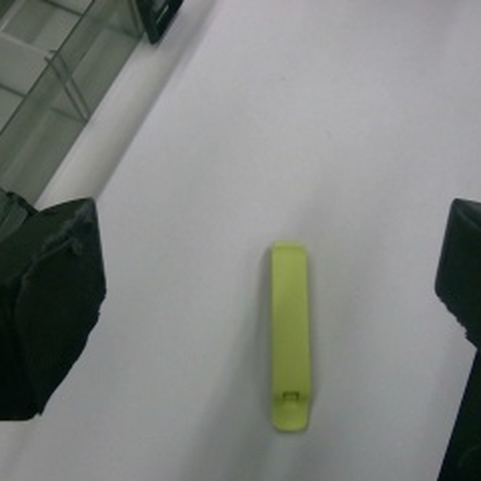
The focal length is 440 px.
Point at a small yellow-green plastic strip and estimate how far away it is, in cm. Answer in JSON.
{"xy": [291, 335], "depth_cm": 15.4}
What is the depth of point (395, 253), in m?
0.174
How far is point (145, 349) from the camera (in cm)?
16.1
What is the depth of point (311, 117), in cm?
19.1
